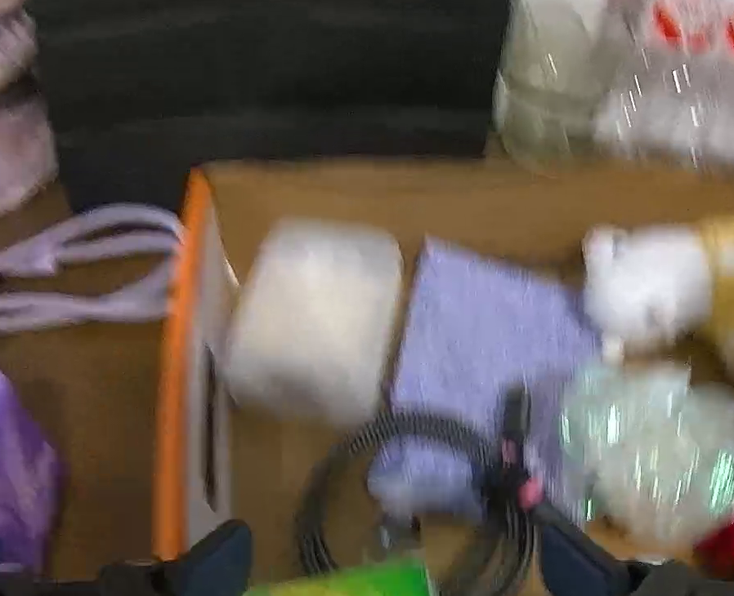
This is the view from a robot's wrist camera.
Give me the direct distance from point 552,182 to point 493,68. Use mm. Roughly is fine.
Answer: 75 mm
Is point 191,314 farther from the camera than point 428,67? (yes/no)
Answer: no
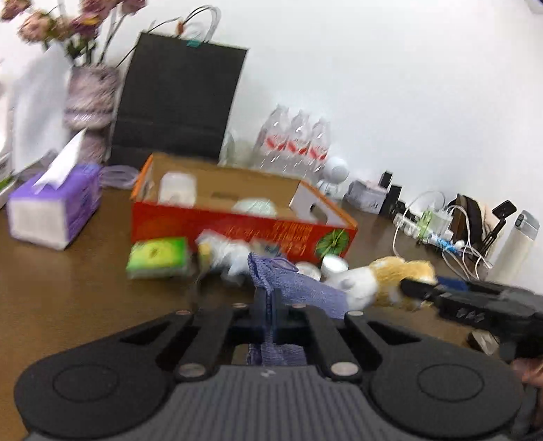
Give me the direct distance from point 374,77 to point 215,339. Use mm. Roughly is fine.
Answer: 843 mm
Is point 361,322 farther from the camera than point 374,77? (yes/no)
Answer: no
